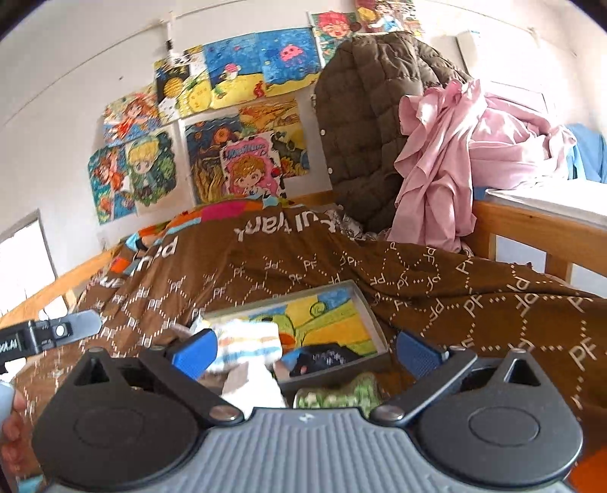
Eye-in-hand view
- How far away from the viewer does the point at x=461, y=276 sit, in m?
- About 0.38 meters.
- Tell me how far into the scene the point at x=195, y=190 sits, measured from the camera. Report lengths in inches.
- 47 inches or so.
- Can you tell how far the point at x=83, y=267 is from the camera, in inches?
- 31 inches or so.
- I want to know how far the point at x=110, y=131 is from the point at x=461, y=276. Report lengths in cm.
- The distance is about 152 centimeters.
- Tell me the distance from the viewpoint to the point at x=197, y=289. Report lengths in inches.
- Maybe 27 inches.
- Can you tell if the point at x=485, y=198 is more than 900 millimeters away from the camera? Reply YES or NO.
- NO.
